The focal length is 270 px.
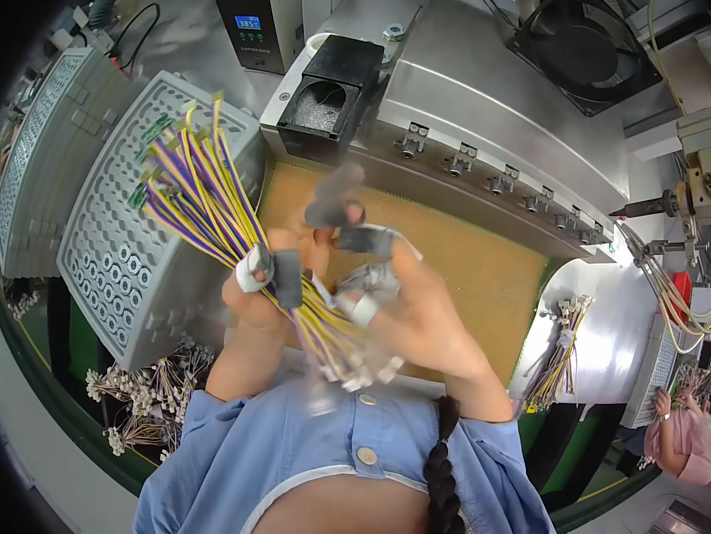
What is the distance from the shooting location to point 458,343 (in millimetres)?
188

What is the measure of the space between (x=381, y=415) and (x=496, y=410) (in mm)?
141

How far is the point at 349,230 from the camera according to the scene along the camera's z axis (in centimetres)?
18.6

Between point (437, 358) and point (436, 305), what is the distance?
1.67 inches

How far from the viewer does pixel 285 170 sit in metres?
0.349

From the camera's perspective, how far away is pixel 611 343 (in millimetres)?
454

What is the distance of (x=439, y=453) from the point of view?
0.631 ft

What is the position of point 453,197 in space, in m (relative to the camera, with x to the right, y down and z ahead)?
(0.131, -0.096, 0.345)

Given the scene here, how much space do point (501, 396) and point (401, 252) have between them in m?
0.223

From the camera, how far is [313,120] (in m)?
0.242

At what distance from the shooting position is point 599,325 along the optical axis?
46.0 cm

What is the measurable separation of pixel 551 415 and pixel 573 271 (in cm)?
63.3

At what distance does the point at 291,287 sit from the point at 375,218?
0.760 feet

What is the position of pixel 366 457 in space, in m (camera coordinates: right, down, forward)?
(0.005, 0.158, 0.186)

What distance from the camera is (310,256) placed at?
0.210 metres

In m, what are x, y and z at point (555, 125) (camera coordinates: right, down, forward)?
(0.258, -0.194, 0.251)

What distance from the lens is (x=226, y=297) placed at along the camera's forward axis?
17.2 centimetres
